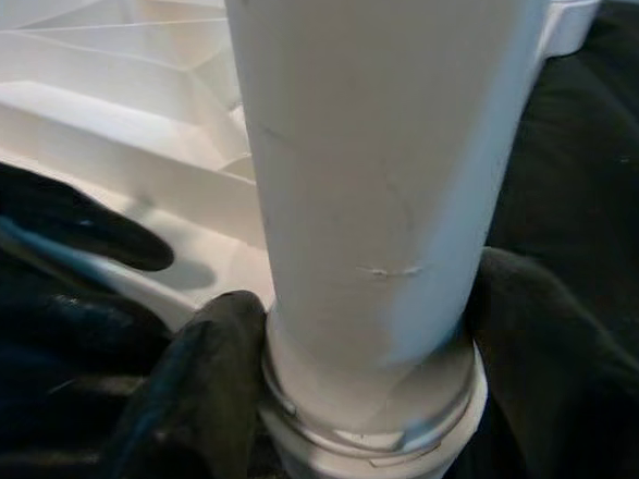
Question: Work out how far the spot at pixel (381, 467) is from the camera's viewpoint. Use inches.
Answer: 3.1 in

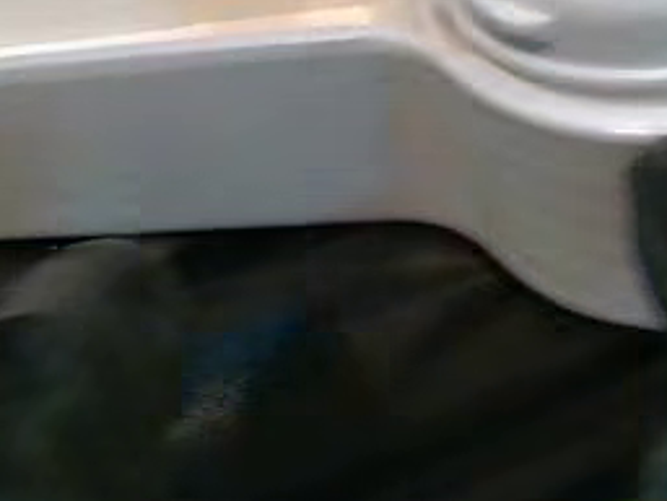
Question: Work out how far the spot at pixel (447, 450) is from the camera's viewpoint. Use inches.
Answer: 5.4 in

